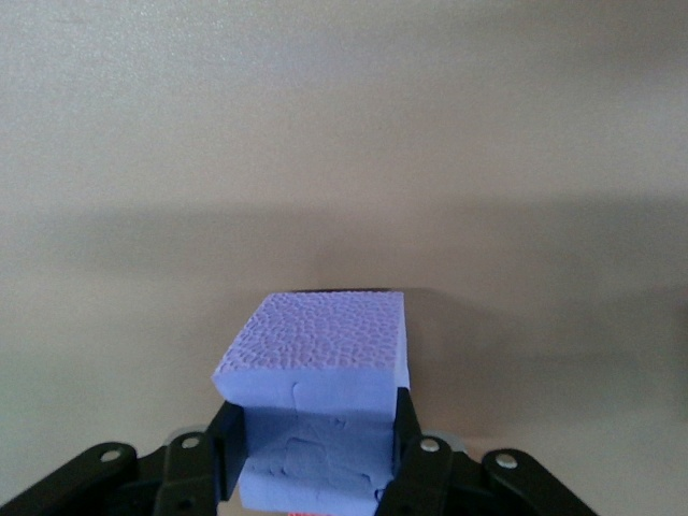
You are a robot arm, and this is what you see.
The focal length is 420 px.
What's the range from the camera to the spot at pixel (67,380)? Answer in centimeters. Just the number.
21.9
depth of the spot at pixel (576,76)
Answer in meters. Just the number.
0.155
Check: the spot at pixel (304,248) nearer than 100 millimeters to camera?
No.
